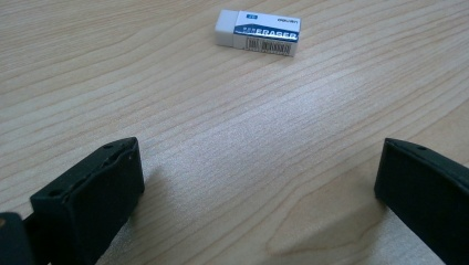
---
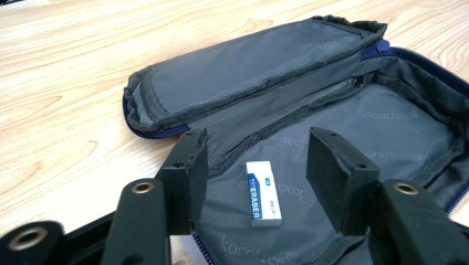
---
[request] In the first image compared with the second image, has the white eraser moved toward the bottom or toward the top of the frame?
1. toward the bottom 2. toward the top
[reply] 2
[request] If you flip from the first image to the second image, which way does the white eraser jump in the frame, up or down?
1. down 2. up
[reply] 1
